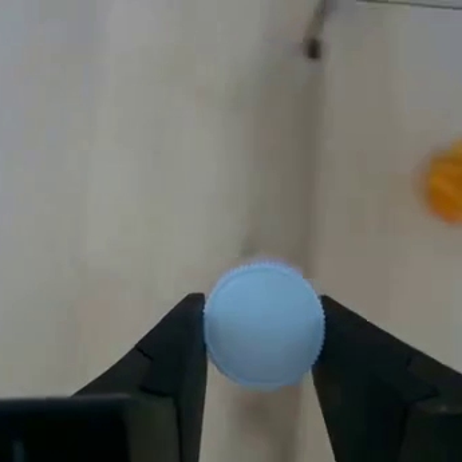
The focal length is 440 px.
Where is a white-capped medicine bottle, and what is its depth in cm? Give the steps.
Location: (265, 326)
Opposite edges: (263, 260), (263, 390)
Size in pixels = 390 - 260 = 130 px
Physical size ≈ 2.7 cm
Distance = focal length × physical size / size in pixels = 440 × 2.7 / 130 = 9.1 cm
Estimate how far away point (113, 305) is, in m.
0.251
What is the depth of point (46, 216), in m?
0.254
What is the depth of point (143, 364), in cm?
7.0
